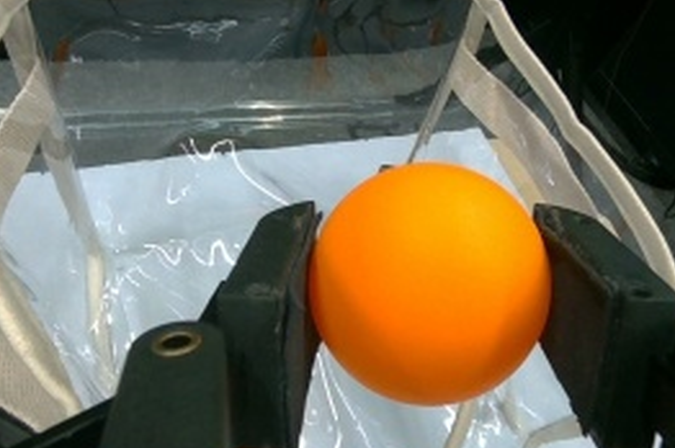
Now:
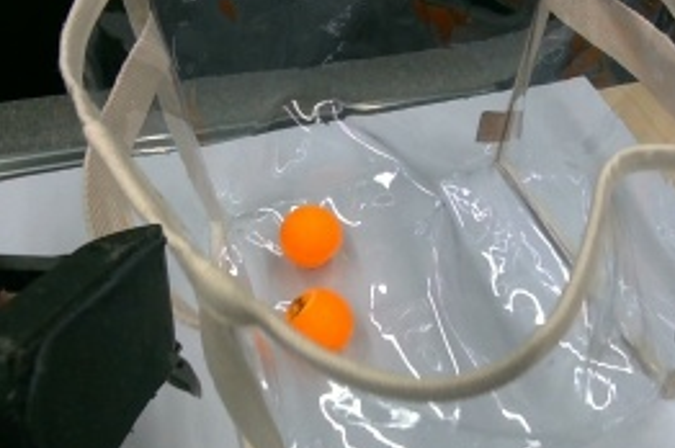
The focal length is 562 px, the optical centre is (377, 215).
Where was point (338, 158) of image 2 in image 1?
[232, 194]
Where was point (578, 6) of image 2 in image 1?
[479, 93]
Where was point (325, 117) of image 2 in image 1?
[223, 153]
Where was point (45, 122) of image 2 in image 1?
out of view
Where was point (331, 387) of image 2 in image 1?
hidden
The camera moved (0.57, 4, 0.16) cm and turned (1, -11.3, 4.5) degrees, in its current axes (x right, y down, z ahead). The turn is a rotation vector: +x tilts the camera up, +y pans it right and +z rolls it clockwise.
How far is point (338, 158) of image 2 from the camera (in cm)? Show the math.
Match in image 1: (232, 194)
Lens distortion: small
Without the rotation = (232, 194) rotated by (-1, 11.3, -4.5) degrees = (345, 211)
Disparity in y = 211 − 158 = 53 px
Pixels from centre = 211 − 215 = -4 px
Depth = (focal length × move down − pixels from centre × move ahead) ÷ disparity = (562 × 4 − (-4) × 0.16) ÷ 53 = (2248 − (-0.64)) ÷ 53 = 2248.64 ÷ 53 = 42.4 cm
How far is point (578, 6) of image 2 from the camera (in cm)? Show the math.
Match in image 1: (479, 93)
Lens distortion: small
Without the rotation = (479, 93) rotated by (-1, 11.3, -4.5) degrees = (588, 84)
Disparity in y = 84 − 6 = 78 px
Pixels from centre = 84 − 215 = -131 px
Depth = (focal length × move down − pixels from centre × move ahead) ÷ disparity = (562 × 4 − (-131) × 0.16) ÷ 78 = (2248 − (-20.96)) ÷ 78 = 2268.96 ÷ 78 = 29.1 cm
